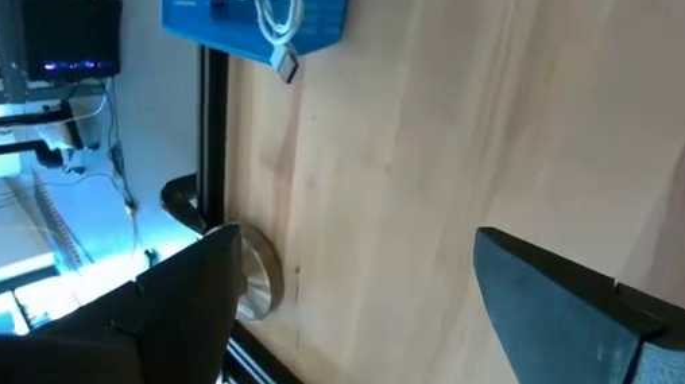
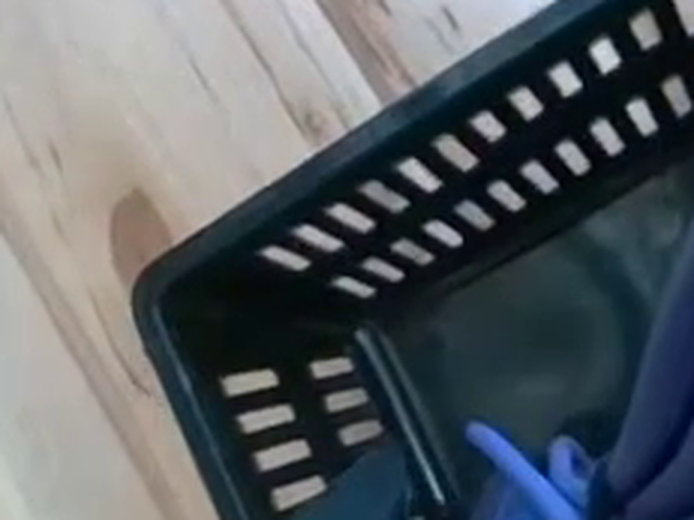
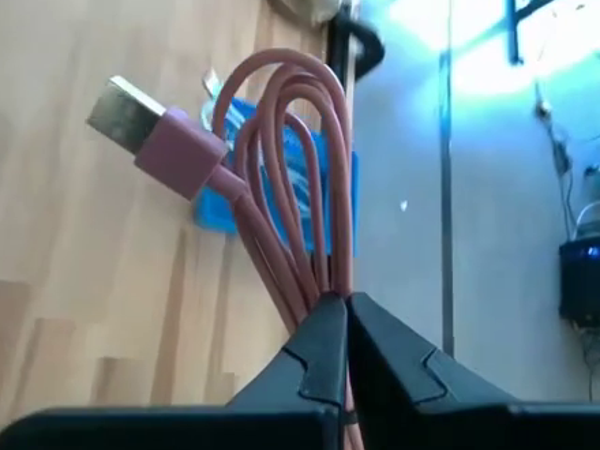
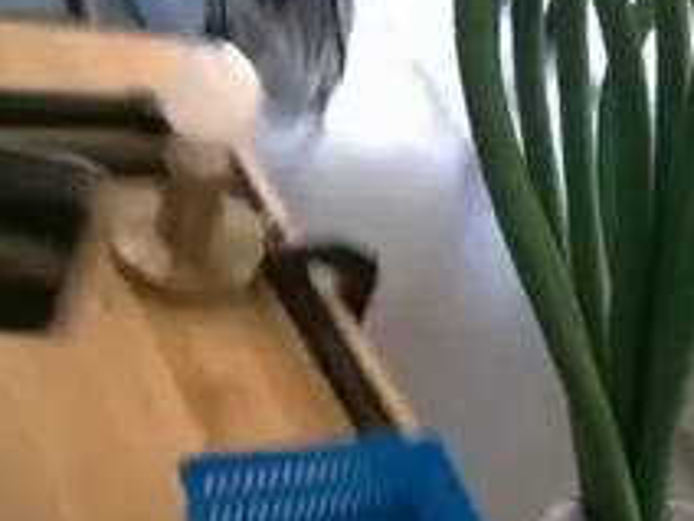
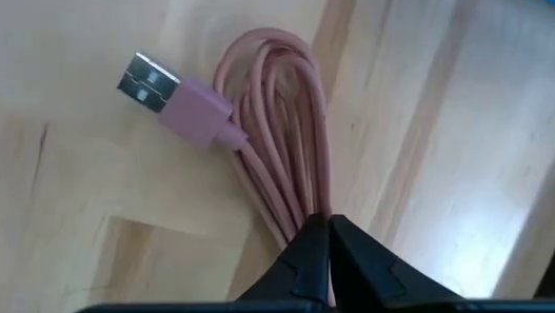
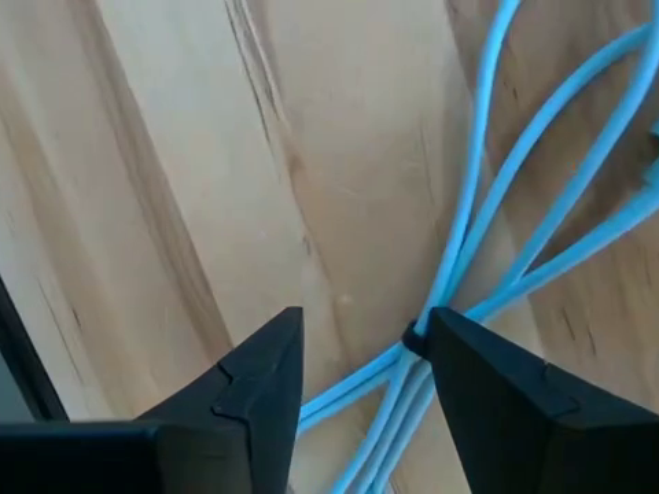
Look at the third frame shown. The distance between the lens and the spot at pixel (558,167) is 2889 millimetres.
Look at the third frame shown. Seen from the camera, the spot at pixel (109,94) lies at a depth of 98 millimetres.
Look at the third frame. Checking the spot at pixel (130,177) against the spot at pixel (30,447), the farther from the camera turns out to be the spot at pixel (130,177).
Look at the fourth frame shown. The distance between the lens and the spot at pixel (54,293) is 291 millimetres.
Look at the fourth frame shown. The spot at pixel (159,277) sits 701 millimetres from the camera.
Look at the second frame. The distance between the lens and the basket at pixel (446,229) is 180 millimetres.
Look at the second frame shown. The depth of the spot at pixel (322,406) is 181 millimetres.
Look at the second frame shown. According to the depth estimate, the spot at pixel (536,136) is 160 millimetres from the camera.
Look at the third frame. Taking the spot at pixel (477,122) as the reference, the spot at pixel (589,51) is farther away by 1195 millimetres.
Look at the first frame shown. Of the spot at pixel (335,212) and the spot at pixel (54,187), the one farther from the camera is the spot at pixel (54,187).
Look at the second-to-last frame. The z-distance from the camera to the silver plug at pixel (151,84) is 101 millimetres.
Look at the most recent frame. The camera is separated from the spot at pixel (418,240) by 119 millimetres.
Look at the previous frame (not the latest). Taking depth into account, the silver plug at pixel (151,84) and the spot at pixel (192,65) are 14 millimetres apart.
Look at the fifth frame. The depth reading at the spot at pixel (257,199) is 115 millimetres.
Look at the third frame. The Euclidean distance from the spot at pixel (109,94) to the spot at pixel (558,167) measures 3318 millimetres.
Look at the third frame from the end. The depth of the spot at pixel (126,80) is 868 millimetres.
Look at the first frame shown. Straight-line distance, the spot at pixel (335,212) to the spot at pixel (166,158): 2382 millimetres.
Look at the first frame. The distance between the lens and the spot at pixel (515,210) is 237 millimetres.
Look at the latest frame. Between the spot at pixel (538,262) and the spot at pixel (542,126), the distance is 32 millimetres.
